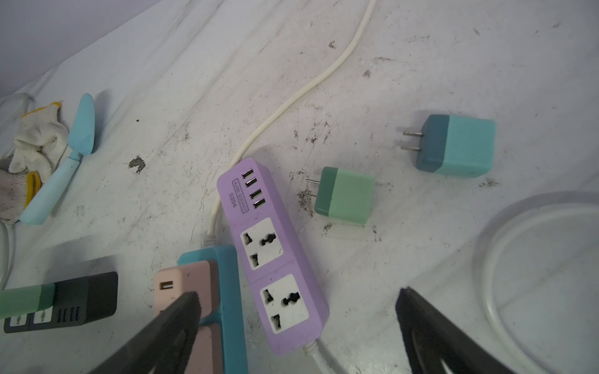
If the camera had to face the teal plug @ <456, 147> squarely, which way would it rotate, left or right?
right
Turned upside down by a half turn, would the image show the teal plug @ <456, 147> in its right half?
no
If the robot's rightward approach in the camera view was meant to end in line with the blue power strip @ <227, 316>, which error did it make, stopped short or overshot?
overshot
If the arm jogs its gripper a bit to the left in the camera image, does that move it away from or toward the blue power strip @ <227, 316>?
toward
